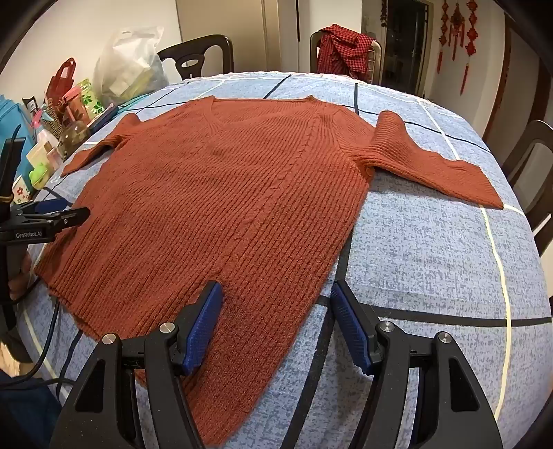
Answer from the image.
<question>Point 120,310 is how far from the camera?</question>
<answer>0.105 meters</answer>
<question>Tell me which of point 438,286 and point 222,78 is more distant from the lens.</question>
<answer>point 222,78</answer>
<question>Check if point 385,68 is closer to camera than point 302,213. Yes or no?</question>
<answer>no</answer>
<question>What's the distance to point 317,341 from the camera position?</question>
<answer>0.100 meters</answer>
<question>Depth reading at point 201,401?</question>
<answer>0.075 meters</answer>
